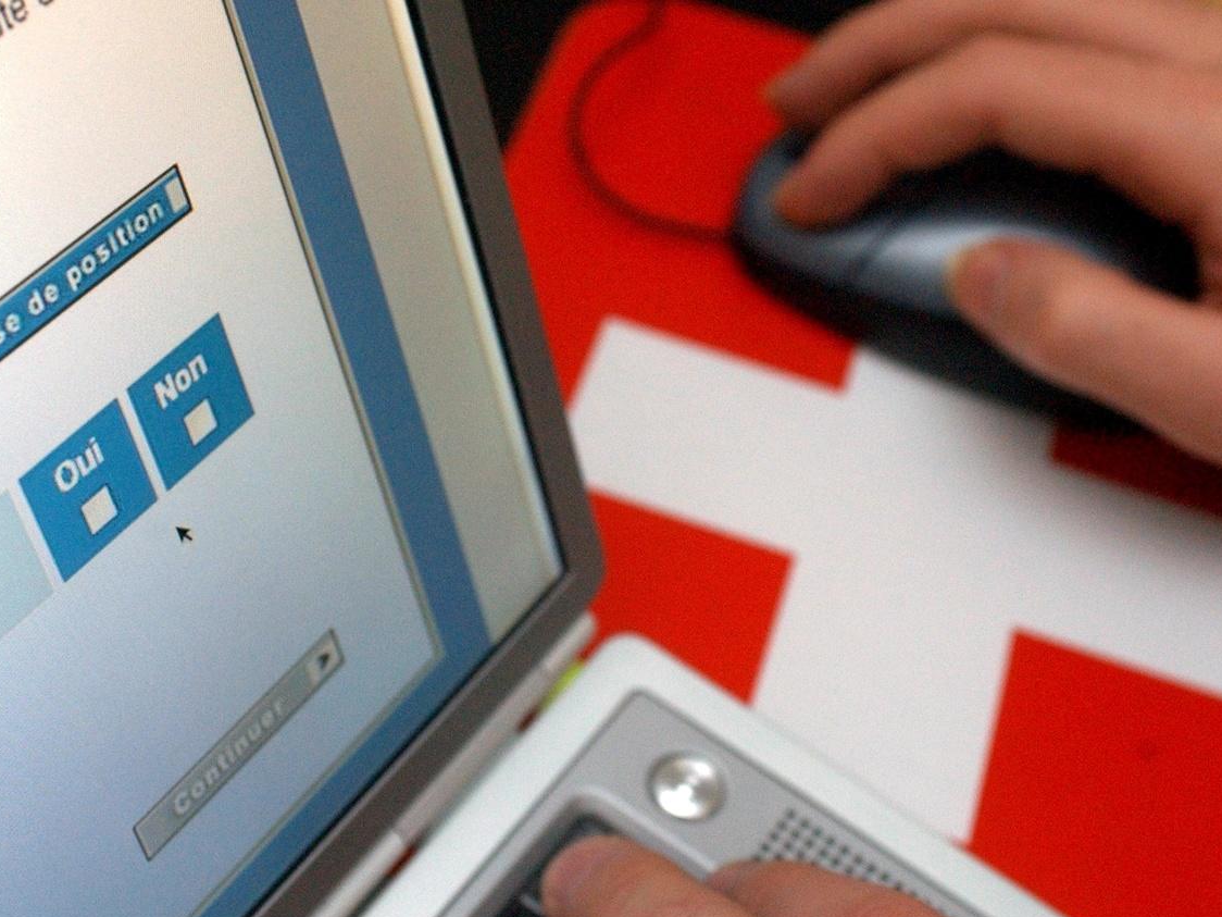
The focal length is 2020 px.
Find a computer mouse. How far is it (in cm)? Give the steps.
Pixel: (920, 244)
Edges: (737, 248), (1195, 273)
Apparent size = sqrt((1195 - 737)^2 + (273 - 248)^2) = 459 px
True size ≈ 10.5 cm
Distance = focal length * true size / apparent size = 2020 * 10.5 / 459 = 46.2 cm
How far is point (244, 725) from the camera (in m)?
0.333
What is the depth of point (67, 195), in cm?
28.4
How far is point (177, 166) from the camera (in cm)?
29.4
